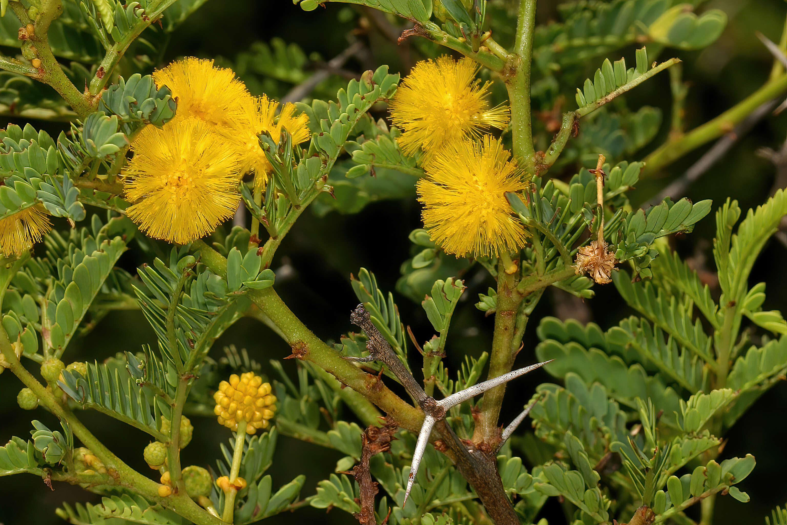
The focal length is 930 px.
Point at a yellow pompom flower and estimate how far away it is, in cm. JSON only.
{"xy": [182, 180], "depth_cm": 9.1}
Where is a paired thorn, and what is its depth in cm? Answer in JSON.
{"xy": [450, 402], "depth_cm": 9.2}
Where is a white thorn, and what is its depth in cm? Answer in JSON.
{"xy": [485, 386], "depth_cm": 9.1}
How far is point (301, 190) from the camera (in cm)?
9.7
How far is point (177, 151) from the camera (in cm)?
9.1
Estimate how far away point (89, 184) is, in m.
0.091
